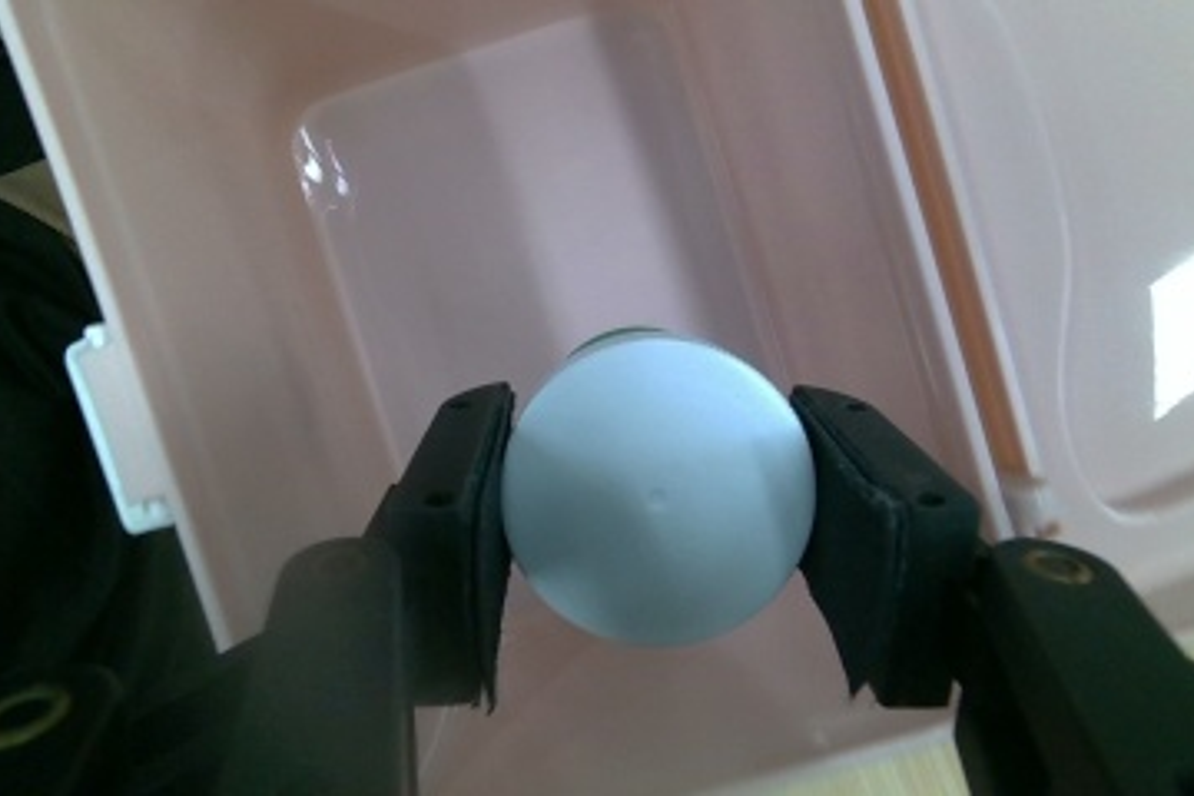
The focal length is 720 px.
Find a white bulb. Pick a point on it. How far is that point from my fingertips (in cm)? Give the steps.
Where the fingertips would meet: at (642, 439), depth ≈ 11.2 cm
White bulb: at (658, 459), depth ≈ 8.7 cm
Forward = object depth − fingertip depth = 8.7 − 11.2 = -2.5 cm
Right of the fingertips ≈ 0.0 cm
Down from the fingertips ≈ 0.1 cm
Total distance = √(forward² + right² + down²) = √((-2.5)² + 0.0² + 0.1²) = 2.5 cm
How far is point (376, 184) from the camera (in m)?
0.261
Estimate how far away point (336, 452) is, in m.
0.237
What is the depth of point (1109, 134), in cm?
16.6
